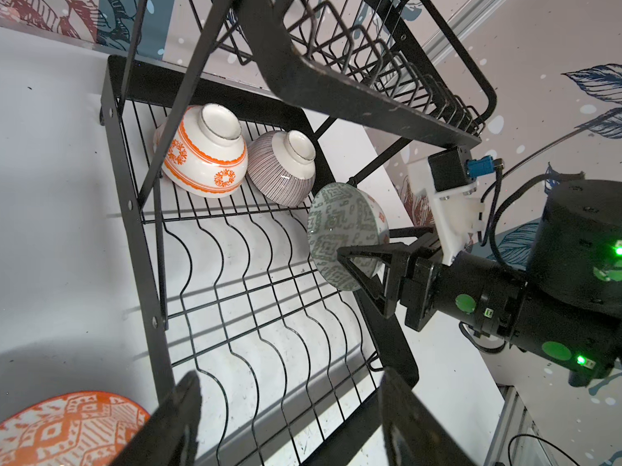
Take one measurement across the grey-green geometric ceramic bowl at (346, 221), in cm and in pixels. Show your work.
Actual span ≈ 11.0 cm
Opposite edges: (319, 270), (367, 194)
Span in pixels = √((367 − 319)² + (270 − 194)²) = 90 px
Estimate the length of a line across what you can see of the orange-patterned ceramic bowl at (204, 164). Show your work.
Actual span ≈ 9.6 cm
Opposite edges: (193, 192), (229, 111)
Span in pixels = √((229 − 193)² + (192 − 111)²) = 89 px
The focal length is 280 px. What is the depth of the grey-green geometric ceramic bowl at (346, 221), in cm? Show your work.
Depth = focal length × actual span / span in pixels = 280 × 11.0 / 90 = 34.2 cm
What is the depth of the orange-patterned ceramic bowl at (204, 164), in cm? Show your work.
Depth = focal length × actual span / span in pixels = 280 × 9.6 / 89 = 30.2 cm
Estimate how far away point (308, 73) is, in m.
0.106
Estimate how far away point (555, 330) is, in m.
0.194
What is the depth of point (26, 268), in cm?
22.3
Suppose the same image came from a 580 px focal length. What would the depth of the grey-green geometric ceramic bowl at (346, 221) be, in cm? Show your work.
Depth = focal length × actual span / span in pixels = 580 × 11.0 / 90 = 70.9 cm
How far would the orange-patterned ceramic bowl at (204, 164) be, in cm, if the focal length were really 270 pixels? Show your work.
Depth = focal length × actual span / span in pixels = 270 × 9.6 / 89 = 29.1 cm
